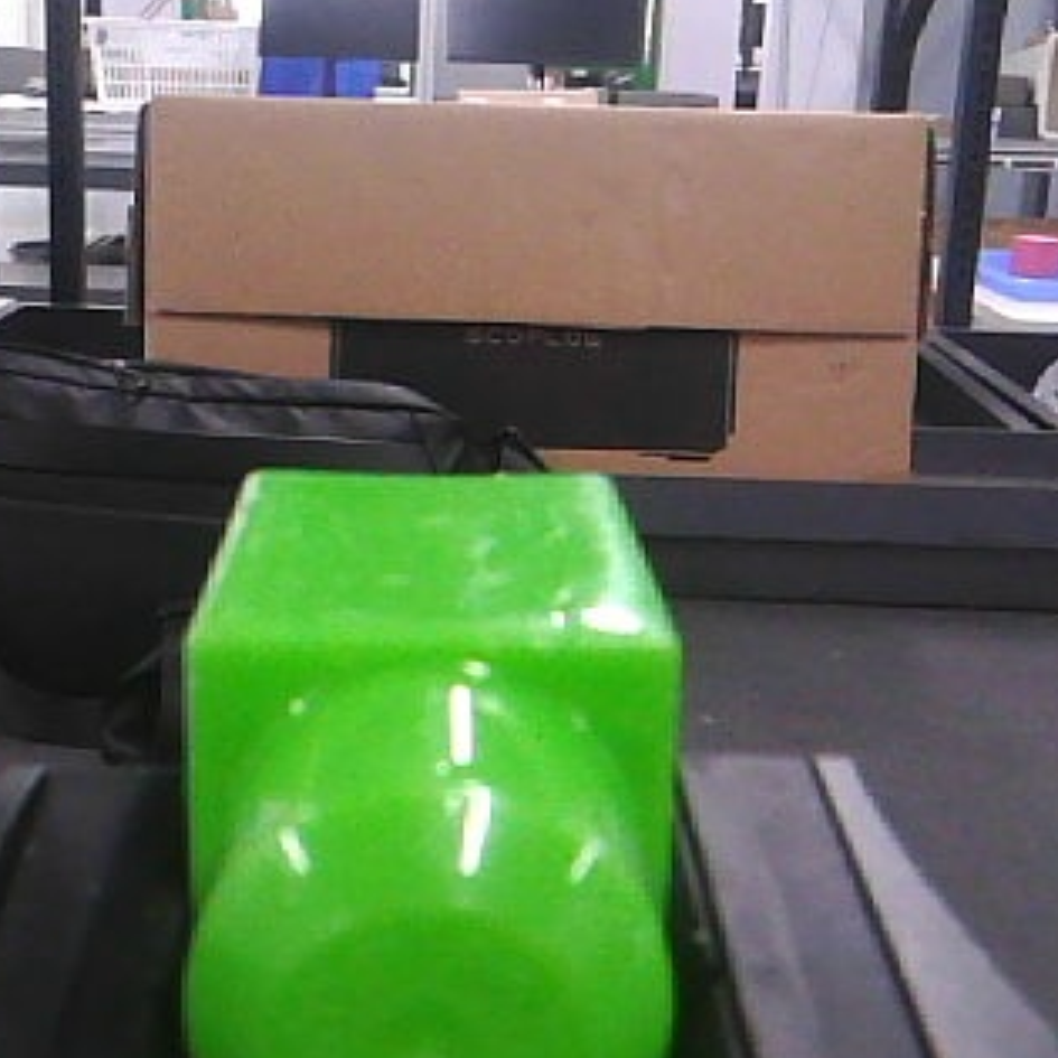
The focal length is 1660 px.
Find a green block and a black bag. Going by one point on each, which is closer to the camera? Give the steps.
Green block: pixel (428, 740), depth ≈ 8.5 cm
Black bag: pixel (119, 552), depth ≈ 81.0 cm
Depths: 8.5 < 81.0
Answer: green block
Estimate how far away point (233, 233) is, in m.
0.96
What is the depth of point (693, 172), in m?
0.95
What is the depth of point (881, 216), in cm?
95.7
